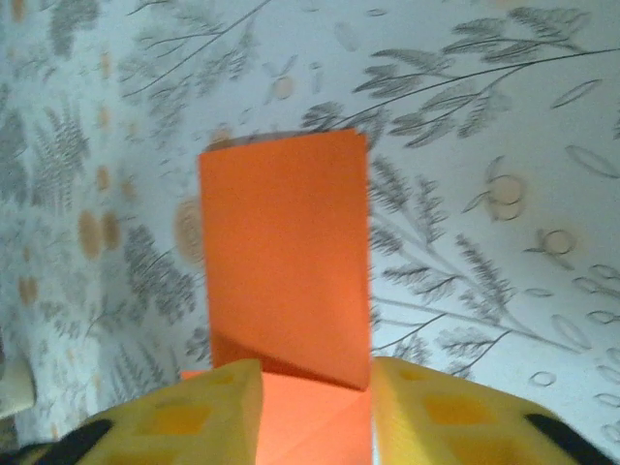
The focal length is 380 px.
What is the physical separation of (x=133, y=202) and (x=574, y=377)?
0.827 feet

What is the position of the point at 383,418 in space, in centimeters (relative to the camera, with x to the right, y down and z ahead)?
(1.5, 4.1, 8.3)

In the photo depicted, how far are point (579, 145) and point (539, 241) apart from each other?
0.092ft

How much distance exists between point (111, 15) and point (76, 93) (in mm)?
79

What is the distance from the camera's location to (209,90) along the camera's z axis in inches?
7.57

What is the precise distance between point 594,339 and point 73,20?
365mm

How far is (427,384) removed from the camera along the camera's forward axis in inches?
2.93

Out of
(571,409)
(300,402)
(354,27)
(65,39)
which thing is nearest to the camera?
(571,409)

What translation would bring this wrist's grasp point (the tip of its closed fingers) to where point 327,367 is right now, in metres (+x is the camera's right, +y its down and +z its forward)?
(0.005, 0.023, 0.070)

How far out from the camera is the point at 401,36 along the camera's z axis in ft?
0.418

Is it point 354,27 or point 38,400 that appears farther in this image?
point 38,400

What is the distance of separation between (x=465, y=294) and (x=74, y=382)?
39.4cm

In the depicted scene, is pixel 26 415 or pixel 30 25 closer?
pixel 30 25

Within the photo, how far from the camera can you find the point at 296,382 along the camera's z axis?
0.176 m

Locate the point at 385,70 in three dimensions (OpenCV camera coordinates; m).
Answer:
(0.025, -0.057, 0.133)

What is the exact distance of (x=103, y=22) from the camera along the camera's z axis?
253mm

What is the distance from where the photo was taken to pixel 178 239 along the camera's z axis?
0.735 ft

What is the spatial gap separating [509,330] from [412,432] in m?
0.072

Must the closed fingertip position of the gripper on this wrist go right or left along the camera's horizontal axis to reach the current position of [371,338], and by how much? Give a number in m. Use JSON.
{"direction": "right", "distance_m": 0.022}

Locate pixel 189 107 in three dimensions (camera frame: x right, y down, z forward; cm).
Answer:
(-6.7, -6.8, 20.4)

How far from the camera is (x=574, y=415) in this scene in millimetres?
108

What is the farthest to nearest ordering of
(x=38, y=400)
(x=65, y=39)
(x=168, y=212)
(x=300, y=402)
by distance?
(x=38, y=400), (x=65, y=39), (x=168, y=212), (x=300, y=402)

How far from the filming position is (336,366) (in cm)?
16.1

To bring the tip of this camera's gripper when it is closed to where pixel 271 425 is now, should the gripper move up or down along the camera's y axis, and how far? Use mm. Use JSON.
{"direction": "down", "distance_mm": 63}

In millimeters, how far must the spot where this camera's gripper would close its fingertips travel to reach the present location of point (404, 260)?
59

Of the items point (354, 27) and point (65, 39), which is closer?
point (354, 27)

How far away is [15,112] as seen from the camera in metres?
0.387
